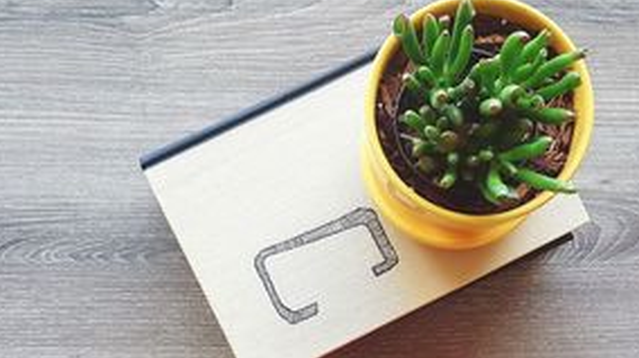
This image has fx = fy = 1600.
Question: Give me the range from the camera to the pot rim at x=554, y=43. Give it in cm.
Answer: 68.1 cm

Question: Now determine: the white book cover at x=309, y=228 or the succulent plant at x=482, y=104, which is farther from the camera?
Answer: the white book cover

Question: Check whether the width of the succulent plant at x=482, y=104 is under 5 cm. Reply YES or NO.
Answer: NO

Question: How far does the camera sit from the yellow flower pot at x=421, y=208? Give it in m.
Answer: 0.689 m

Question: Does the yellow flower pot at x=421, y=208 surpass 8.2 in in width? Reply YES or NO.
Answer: NO

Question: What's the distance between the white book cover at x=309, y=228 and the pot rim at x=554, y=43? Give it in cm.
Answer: 15.5 cm

